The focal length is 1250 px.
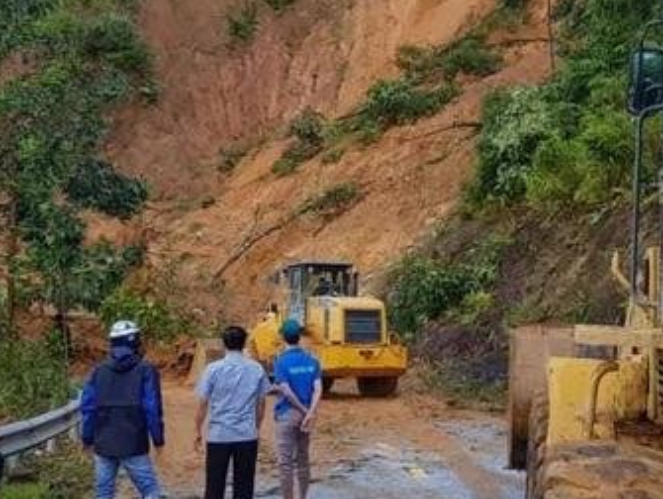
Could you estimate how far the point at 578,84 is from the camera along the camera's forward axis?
1076 inches

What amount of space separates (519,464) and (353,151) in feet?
89.9

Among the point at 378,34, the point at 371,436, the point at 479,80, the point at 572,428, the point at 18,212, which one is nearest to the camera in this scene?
the point at 572,428

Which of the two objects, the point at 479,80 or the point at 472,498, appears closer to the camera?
the point at 472,498

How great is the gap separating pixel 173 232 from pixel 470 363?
1710cm

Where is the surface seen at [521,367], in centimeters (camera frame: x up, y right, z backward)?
(-94, 152, -1001)

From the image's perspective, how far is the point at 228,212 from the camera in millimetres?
38450

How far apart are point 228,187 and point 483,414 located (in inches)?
914

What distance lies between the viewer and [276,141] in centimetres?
4213

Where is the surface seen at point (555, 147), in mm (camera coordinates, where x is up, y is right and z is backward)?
(2028, 4453, -24692)

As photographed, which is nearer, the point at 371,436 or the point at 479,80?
the point at 371,436

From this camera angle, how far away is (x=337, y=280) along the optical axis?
81.4 ft

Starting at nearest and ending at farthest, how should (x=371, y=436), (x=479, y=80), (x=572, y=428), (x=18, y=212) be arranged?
(x=572, y=428) → (x=371, y=436) → (x=18, y=212) → (x=479, y=80)

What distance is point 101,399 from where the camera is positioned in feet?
28.9

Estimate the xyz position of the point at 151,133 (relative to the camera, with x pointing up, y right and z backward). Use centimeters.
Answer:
(396, -613, -4296)

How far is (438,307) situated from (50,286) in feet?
27.9

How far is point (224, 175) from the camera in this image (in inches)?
1659

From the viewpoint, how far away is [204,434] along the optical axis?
9.49 m

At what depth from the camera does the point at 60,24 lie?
41072 mm

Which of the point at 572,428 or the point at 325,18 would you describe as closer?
the point at 572,428

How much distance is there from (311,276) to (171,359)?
4462mm

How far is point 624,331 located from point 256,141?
38580mm

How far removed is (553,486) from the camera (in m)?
4.41
